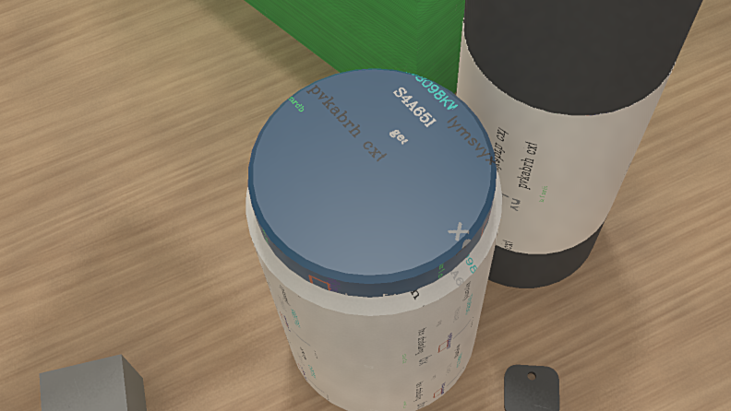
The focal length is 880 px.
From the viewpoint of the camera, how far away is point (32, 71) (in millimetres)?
498

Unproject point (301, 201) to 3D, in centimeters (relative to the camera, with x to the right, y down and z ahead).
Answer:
(-2.0, -0.1, 27.9)

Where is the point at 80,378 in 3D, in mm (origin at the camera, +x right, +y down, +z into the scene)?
(-121, 74, 376)

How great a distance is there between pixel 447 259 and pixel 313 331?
67 mm

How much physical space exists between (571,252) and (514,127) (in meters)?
0.107

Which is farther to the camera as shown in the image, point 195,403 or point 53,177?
point 53,177

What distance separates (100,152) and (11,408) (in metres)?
0.140

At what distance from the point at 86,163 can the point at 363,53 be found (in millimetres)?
158

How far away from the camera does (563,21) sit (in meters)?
0.258

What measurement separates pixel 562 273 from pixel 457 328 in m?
0.110

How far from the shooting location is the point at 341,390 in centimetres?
36.6

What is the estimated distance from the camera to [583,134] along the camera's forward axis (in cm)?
30.2

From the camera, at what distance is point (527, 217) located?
36.1cm

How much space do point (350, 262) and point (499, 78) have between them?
82 mm

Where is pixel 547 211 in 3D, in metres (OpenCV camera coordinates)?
(0.074, 0.002, 0.353)

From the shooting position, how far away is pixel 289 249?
10.68 inches

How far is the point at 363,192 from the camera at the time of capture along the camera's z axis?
27.9 centimetres

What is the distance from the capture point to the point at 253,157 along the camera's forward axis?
28.8 cm

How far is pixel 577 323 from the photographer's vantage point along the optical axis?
415 mm
